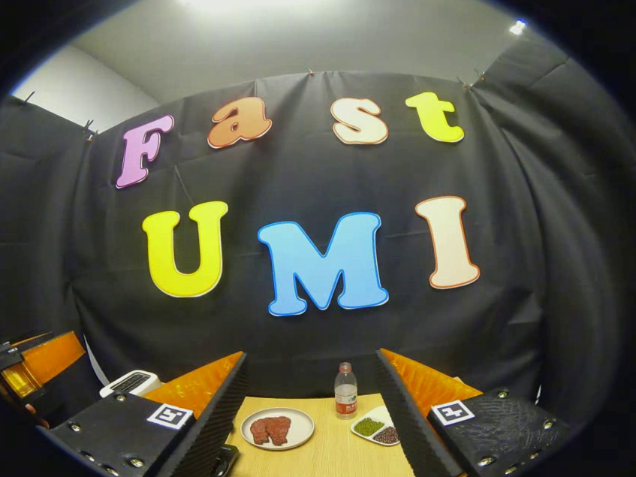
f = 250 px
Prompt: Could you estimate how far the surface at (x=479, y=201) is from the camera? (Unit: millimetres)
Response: 637

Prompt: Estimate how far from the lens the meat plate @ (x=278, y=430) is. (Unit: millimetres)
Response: 432

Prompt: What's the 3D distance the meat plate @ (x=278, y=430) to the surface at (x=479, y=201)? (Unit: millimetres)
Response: 960

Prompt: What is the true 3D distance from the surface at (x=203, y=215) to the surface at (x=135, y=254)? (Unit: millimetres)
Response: 294

